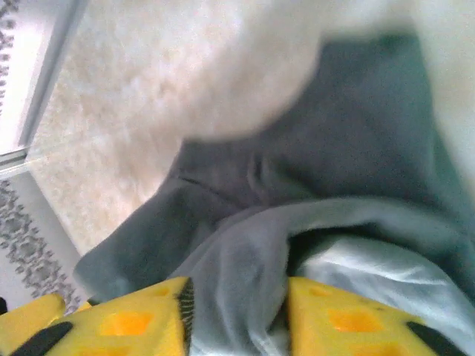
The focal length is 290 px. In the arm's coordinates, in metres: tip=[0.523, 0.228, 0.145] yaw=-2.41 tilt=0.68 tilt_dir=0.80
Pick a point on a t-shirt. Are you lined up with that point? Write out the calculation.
T-shirt: pixel (334, 164)
Where the gripper would land if lowered vertically: (358, 168)
Gap right in the picture ≈ -0.015 m
Gap up in the picture ≈ -0.002 m
Picture right, in the arm's axes = (cos(yaw), sin(yaw)) = (cos(-2.41), sin(-2.41)) = (-0.744, -0.668)
Picture up, in the arm's axes = (-sin(yaw), cos(yaw)) = (0.668, -0.744)
Move = gap right · picture right + gap up · picture up = -0.015 · (-0.744, -0.668) + (-0.002) · (0.668, -0.744) = (0.010, 0.012) m
Target = tip + move = (0.523, 0.228) + (0.010, 0.012) = (0.533, 0.240) m
Length of the move = √(0.010² + 0.012²) = 0.016 m
Lined up (within 0.02 m)? 0.016 < 0.02, so yes
